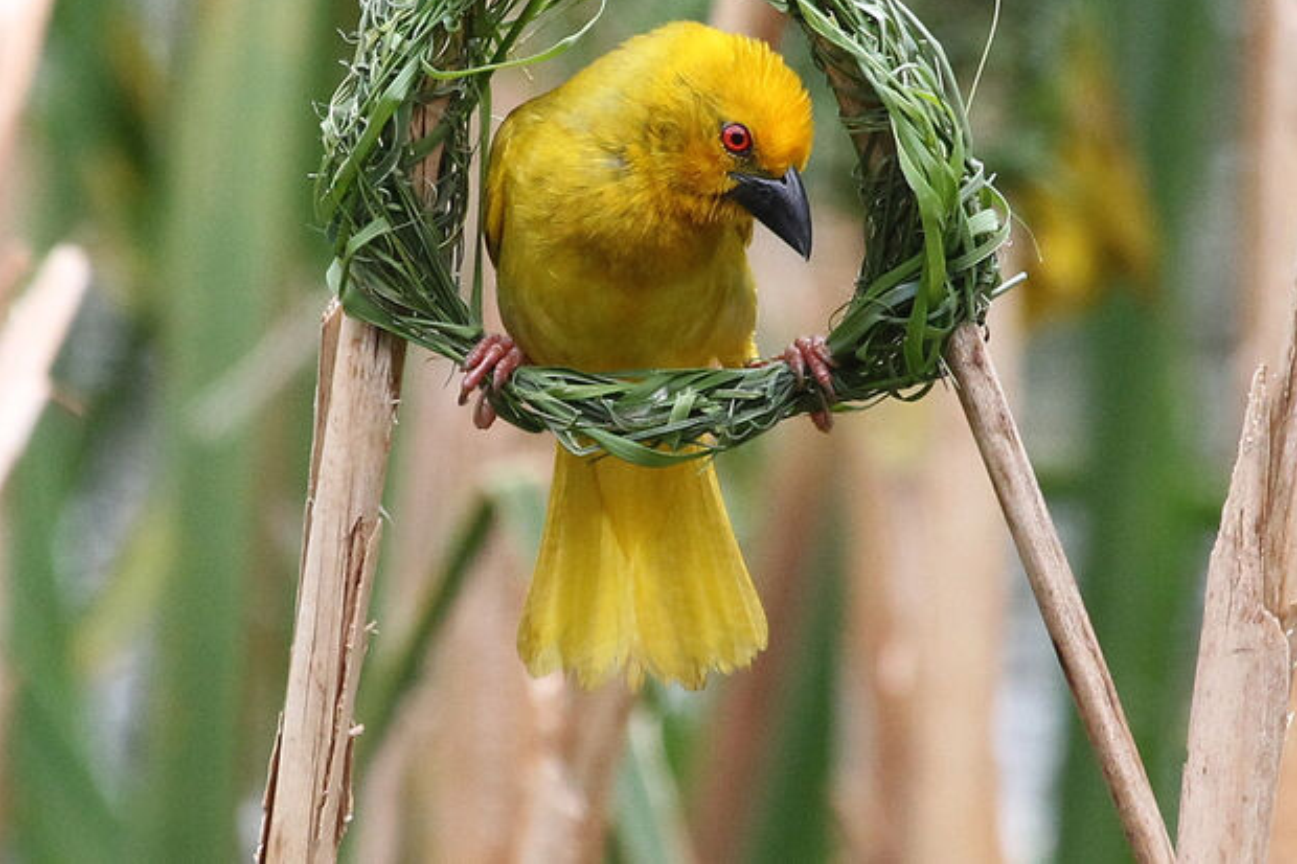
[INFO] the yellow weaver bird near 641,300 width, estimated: 2.4 inches.
